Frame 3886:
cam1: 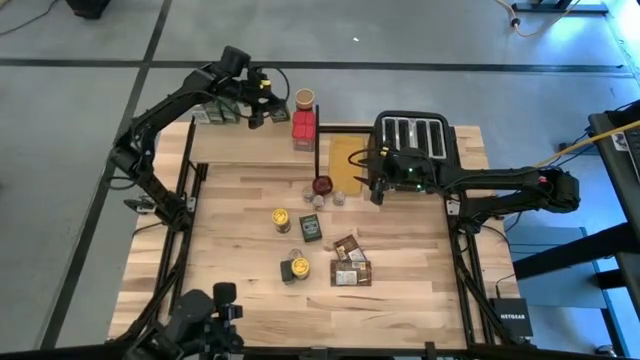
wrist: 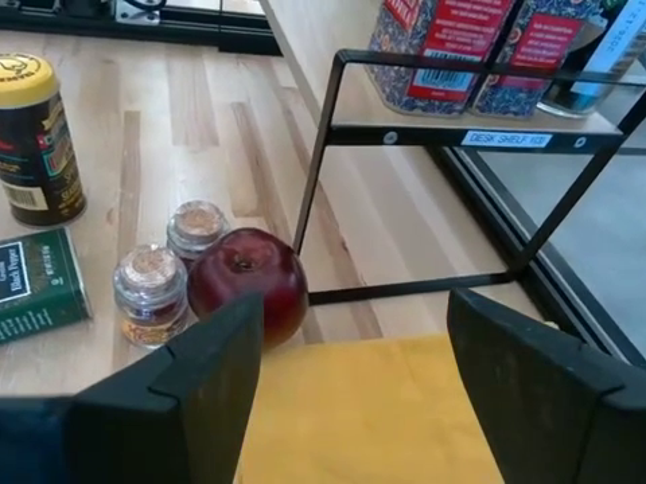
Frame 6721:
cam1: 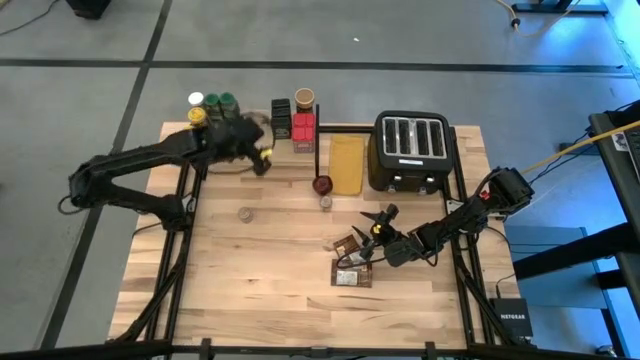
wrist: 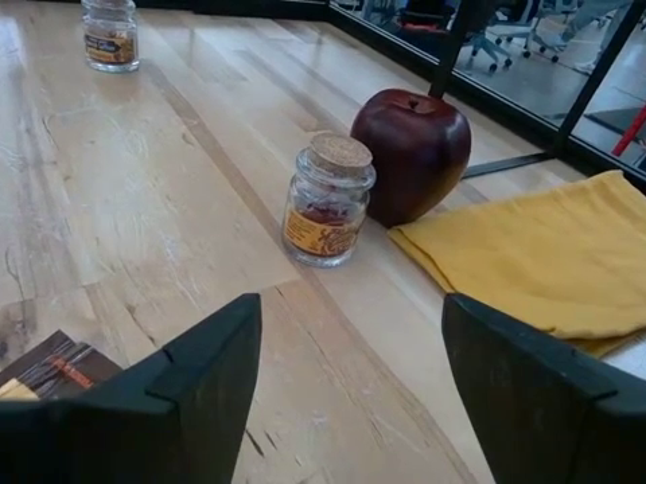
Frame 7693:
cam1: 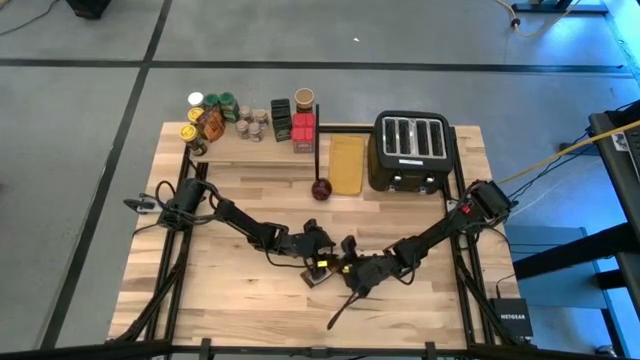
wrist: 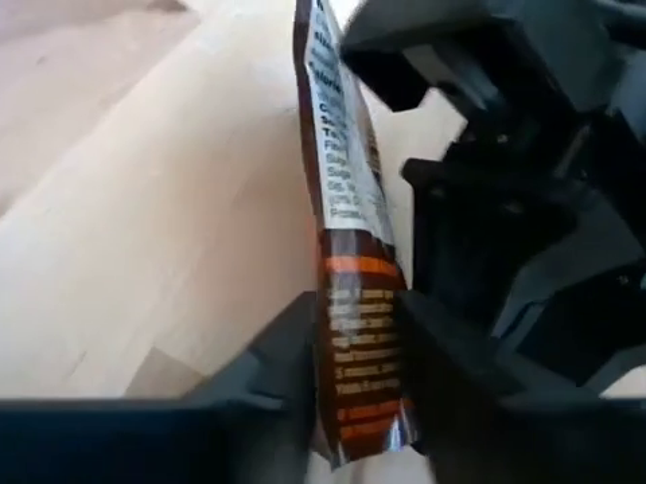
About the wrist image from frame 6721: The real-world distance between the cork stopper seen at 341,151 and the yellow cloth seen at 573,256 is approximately 7 in.
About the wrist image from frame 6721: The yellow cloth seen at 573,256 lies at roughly 11 in from the camera.
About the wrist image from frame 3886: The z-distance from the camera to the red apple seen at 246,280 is 9 in.
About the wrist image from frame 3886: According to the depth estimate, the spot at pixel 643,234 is 75 in from the camera.
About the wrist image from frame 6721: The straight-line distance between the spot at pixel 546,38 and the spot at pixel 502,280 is 178 in.
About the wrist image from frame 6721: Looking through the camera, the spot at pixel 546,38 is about 154 in away.
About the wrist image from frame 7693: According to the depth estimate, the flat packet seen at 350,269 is 4 in from the camera.
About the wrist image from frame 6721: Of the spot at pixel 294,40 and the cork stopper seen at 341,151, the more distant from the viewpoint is the spot at pixel 294,40.
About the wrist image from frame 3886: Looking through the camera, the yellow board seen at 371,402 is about 10 in away.
